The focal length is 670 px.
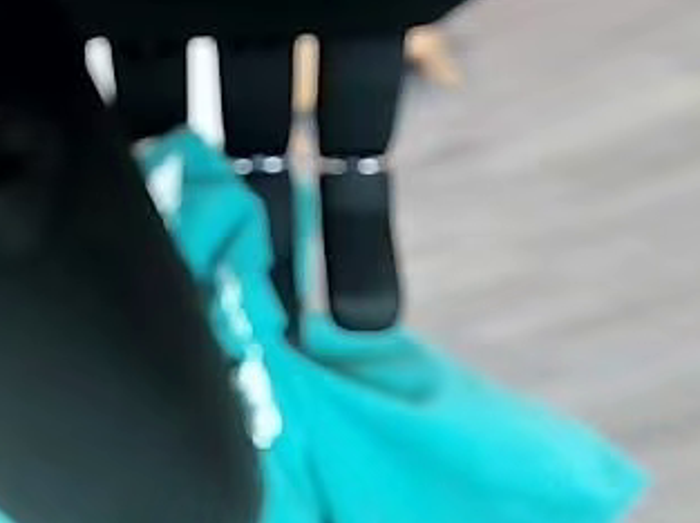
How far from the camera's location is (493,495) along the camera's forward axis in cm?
14.8

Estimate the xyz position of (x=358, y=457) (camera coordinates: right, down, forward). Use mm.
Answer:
(1, 38, 138)

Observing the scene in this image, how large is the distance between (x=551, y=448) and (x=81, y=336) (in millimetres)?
122

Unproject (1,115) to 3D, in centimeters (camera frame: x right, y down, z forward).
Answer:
(-3.0, -1.3, 5.4)

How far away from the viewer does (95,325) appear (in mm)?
61

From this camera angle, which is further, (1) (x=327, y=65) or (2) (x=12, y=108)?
(1) (x=327, y=65)

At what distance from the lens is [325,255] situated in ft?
0.491

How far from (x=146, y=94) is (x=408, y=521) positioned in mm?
98

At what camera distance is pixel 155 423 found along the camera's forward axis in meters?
0.070

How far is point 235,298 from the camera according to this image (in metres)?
0.129

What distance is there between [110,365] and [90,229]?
0.014 m

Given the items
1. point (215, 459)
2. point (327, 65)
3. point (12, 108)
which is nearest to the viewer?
point (12, 108)

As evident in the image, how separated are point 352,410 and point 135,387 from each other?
78 mm

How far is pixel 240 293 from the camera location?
130mm

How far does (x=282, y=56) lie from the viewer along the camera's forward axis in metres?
0.132

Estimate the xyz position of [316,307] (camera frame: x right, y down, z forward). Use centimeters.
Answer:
(-0.8, 1.0, 15.1)

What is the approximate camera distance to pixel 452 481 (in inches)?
5.72

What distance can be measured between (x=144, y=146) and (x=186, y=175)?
1.5 cm

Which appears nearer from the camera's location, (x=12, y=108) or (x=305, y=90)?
(x=12, y=108)

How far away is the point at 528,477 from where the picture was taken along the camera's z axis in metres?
0.152

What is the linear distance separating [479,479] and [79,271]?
111 millimetres

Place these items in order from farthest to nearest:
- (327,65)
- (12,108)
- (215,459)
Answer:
(327,65) > (215,459) > (12,108)

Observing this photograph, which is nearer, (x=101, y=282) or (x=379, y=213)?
(x=101, y=282)
